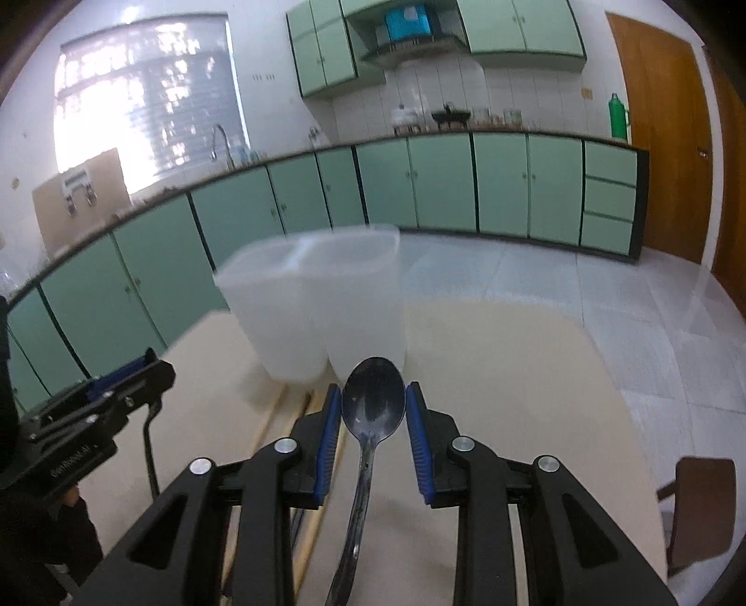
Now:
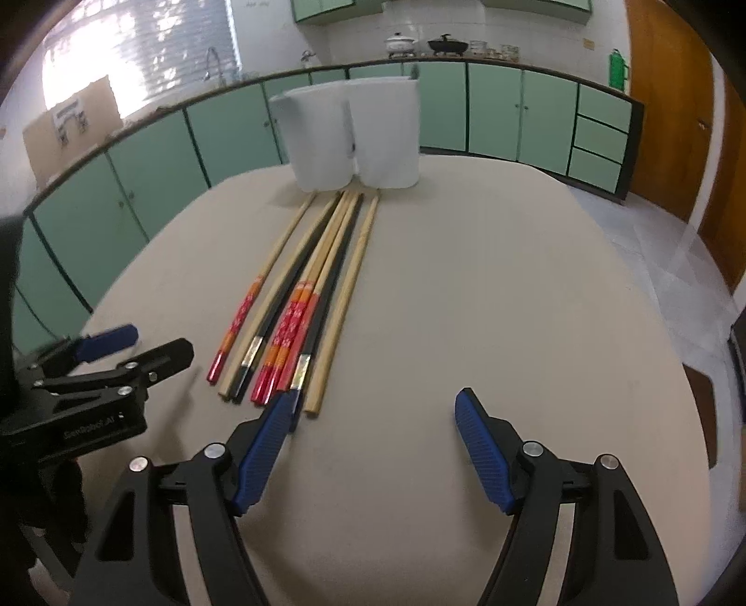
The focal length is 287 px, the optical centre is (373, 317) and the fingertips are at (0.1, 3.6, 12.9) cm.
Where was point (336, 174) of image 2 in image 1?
[303, 365]
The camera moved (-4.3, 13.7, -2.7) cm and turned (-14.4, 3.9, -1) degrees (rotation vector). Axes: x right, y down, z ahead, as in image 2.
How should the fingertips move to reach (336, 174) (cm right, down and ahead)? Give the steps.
Same point in image 1: (303, 365)
Lens distortion: too large to triangulate
Estimated depth ~ 28.7 cm
Right of the camera ~ -4.0 cm
Down from the camera ~ -15.8 cm
From the fingertips = (right, down, depth) - fingertips = (-4.0, -15.8, 28.7) - (0.1, 3.6, 12.9) = (-4.1, -19.4, 15.8) cm
Between the fingers? no
